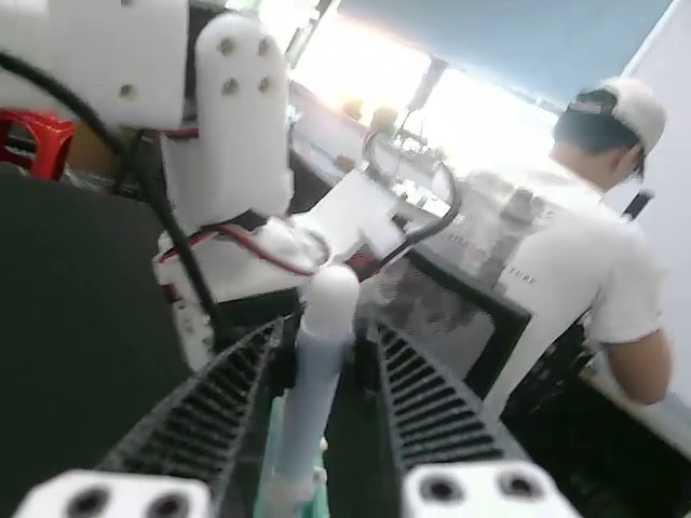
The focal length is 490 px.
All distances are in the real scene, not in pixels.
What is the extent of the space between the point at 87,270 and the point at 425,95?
207.5 centimetres

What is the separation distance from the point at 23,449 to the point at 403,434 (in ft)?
1.044

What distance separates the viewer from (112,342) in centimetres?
44.1

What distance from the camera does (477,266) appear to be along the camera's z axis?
75.6cm

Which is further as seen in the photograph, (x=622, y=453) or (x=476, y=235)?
(x=622, y=453)

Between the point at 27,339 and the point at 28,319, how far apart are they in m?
0.027

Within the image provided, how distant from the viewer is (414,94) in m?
2.359

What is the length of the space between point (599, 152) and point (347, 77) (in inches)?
76.58

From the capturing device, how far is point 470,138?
7.206ft

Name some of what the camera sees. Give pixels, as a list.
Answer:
- white pen (308, 399)

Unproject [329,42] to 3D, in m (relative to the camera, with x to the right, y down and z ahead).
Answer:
(-0.048, -1.140, 2.655)

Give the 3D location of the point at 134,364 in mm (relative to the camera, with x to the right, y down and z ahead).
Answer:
(-178, 97, 429)

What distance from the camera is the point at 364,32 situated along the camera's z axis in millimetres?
2557

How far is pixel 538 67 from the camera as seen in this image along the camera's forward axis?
2035mm

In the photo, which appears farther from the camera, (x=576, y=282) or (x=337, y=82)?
(x=337, y=82)

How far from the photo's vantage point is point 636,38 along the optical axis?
1836 mm

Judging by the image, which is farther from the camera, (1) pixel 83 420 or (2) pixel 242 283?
(1) pixel 83 420

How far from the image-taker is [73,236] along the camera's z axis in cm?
56.6
